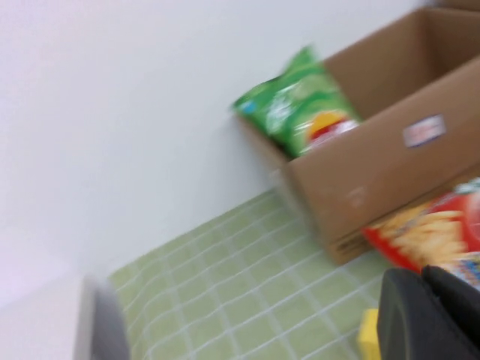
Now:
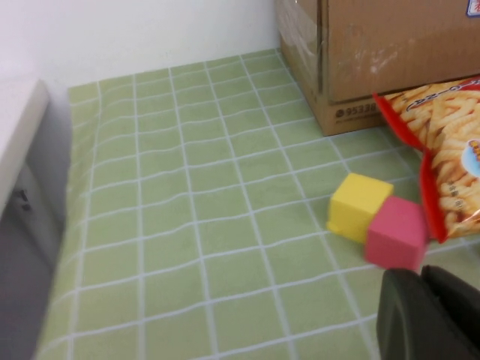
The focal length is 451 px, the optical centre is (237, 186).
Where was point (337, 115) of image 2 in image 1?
[341, 248]
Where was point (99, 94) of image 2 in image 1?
[136, 273]
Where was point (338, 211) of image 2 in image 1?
[368, 347]
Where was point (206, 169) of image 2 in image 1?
[246, 327]
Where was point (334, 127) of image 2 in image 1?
[342, 257]
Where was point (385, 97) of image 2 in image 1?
[372, 229]
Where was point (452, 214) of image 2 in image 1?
hidden
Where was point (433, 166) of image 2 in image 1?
hidden
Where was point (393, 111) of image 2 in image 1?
[381, 241]
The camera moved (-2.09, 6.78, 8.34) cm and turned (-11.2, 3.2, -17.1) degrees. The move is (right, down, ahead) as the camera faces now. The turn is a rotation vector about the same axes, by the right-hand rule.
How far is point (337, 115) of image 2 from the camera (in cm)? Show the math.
In image 1: (341, 248)
Lens distortion: small
With the camera's turn undone = (341, 248) rotated by (11.2, -3.2, 17.1) degrees = (305, 184)
Parallax in y = 184 - 115 = 69 px
Pixels from centre = 184 - 186 = -2 px
Depth = (focal length * move down - pixels from centre * move ahead) / parallax = (451 * 6.78 - (-2) * 8.34) / 69 = (3057.78 - (-16.68)) / 69 = 3074.46 / 69 = 44.6 cm
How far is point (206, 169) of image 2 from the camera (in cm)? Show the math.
In image 1: (246, 327)
Lens distortion: small
With the camera's turn undone = (246, 327) rotated by (11.2, -3.2, 17.1) degrees = (194, 229)
Parallax in y = 229 - 169 = 60 px
Pixels from centre = 229 - 186 = 43 px
Depth = (focal length * move down - pixels from centre * move ahead) / parallax = (451 * 6.78 - 43 * 8.34) / 60 = (3057.78 - 358.62) / 60 = 2699.16 / 60 = 45.0 cm
